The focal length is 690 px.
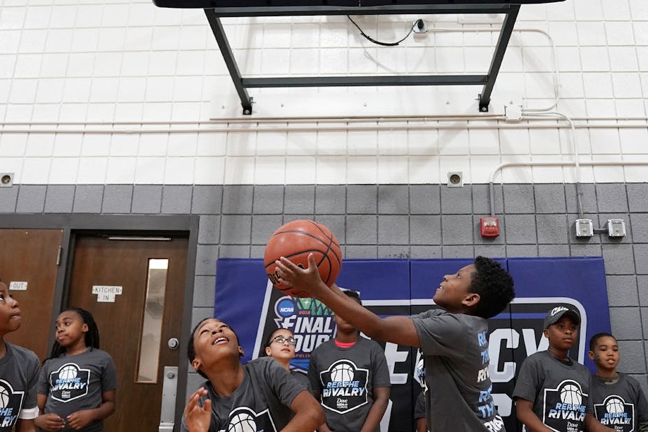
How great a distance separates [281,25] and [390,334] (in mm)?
4058

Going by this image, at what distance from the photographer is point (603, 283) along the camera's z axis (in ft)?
16.7

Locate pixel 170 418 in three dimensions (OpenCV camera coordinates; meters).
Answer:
(-1.12, 1.46, 5.16)

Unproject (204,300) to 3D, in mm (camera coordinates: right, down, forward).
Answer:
(-902, 631, 5283)

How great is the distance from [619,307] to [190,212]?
3.34 m

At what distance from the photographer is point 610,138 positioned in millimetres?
5492

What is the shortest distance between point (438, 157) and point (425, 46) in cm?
100

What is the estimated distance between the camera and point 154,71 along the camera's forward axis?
5.84m

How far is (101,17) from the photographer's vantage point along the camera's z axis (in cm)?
599

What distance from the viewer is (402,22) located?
5858mm

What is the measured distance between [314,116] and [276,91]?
409 millimetres

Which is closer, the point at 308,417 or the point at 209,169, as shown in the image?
the point at 308,417

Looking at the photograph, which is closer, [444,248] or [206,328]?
[206,328]

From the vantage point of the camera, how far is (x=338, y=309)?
2378 mm

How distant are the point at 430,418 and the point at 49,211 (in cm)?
384

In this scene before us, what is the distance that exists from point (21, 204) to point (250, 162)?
1861mm

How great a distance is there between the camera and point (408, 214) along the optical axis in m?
5.38

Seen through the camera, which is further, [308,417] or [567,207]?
[567,207]

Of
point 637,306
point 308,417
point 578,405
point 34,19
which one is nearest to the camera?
point 308,417

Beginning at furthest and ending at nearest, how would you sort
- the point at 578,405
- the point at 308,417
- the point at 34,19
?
the point at 34,19 → the point at 578,405 → the point at 308,417

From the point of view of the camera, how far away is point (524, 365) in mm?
4265

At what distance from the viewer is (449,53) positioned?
5.75m

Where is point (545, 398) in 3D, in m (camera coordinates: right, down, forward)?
(1.32, 1.08, 4.19)
